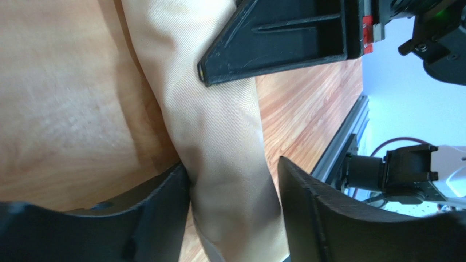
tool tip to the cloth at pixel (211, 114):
4.3 centimeters.
